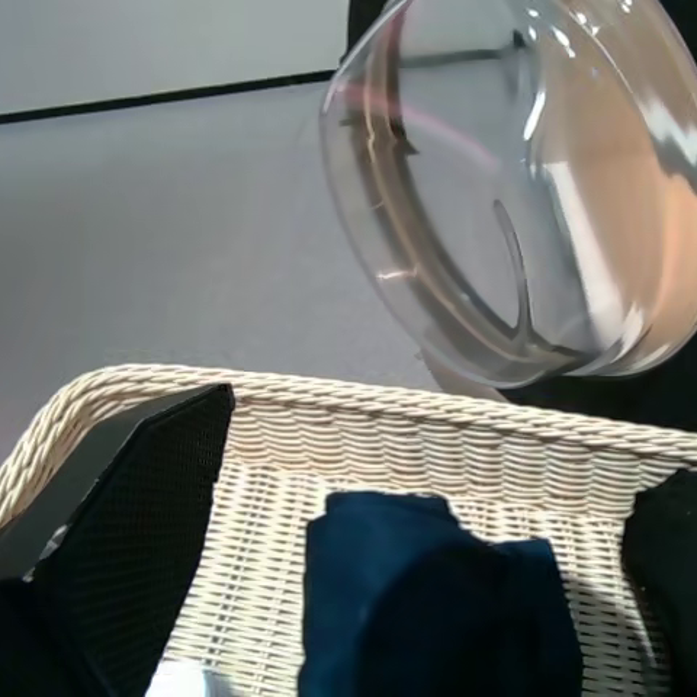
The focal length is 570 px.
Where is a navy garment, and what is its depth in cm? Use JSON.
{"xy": [421, 610], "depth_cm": 25.3}
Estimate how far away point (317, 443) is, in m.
0.32
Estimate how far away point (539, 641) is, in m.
0.27
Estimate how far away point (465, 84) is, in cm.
30.3
